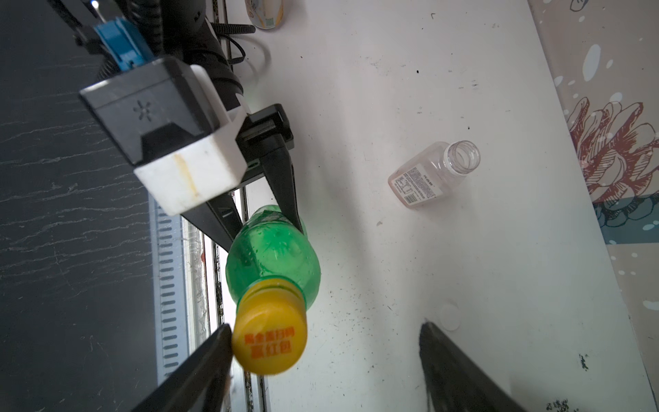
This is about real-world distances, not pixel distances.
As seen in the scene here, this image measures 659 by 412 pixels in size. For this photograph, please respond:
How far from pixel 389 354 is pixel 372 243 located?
0.167 m

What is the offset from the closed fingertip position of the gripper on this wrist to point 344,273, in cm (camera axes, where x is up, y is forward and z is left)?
(-5.8, 28.6, -2.7)

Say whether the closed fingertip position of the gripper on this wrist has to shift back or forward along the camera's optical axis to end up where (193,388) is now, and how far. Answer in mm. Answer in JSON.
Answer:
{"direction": "back", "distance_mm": 28}

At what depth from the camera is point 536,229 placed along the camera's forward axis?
1.508ft

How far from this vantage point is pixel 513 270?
1.431ft

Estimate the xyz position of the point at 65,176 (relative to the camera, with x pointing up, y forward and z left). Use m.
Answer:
(0.035, 0.331, 0.378)

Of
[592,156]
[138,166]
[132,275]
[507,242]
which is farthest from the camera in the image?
[592,156]

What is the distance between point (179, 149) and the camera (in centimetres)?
8.7

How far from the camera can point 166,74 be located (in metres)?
0.081

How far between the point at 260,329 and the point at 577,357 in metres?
0.639

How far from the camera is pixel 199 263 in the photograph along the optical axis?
1.137 feet

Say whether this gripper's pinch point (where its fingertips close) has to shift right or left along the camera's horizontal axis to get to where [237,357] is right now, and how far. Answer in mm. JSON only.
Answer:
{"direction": "left", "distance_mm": 35}

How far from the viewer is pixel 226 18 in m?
0.419

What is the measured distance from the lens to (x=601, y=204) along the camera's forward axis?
50.7 centimetres

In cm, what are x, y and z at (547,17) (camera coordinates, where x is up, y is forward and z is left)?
(42.1, 56.1, -53.5)

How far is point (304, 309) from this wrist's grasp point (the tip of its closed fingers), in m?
0.014

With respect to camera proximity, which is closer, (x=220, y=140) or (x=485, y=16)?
(x=220, y=140)

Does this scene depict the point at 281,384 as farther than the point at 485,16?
No

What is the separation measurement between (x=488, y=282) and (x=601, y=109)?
43.9 centimetres

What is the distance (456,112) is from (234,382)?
23.26 inches

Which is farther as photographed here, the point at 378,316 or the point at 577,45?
the point at 577,45

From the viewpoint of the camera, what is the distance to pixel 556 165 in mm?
496

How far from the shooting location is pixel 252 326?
0.288 feet

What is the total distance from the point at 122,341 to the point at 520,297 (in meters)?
0.649

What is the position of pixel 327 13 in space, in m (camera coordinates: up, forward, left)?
(0.350, 0.456, 0.001)

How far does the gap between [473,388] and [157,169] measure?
12.3 centimetres

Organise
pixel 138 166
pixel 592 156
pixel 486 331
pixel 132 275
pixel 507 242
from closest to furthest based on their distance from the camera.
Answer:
pixel 138 166
pixel 132 275
pixel 486 331
pixel 507 242
pixel 592 156
